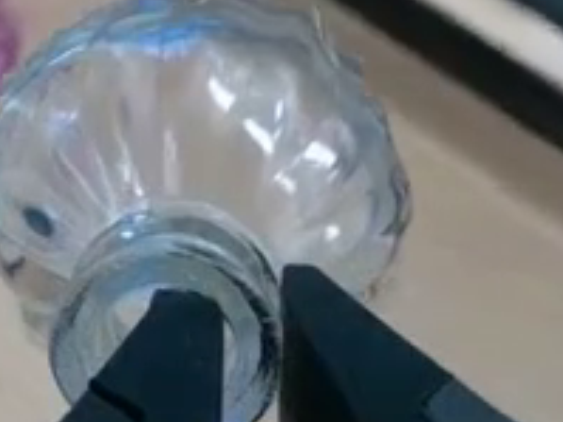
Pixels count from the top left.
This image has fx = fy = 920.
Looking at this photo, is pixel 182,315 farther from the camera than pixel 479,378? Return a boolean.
False
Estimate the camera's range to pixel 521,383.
About 10.5 inches.
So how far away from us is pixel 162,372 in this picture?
Approximately 3.0 inches.
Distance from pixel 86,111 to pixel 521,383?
About 6.6 inches apart.
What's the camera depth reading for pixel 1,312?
10.9 inches, roughly.
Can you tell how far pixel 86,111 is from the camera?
Close to 5.7 inches.
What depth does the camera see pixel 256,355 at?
3.7 inches from the camera.
